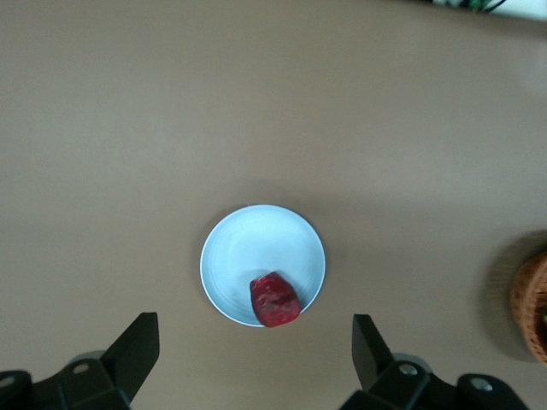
- distance gripper fingertips→the apple at pixel column 273, row 299, in centimetres? Round it. Digits only.
= 34
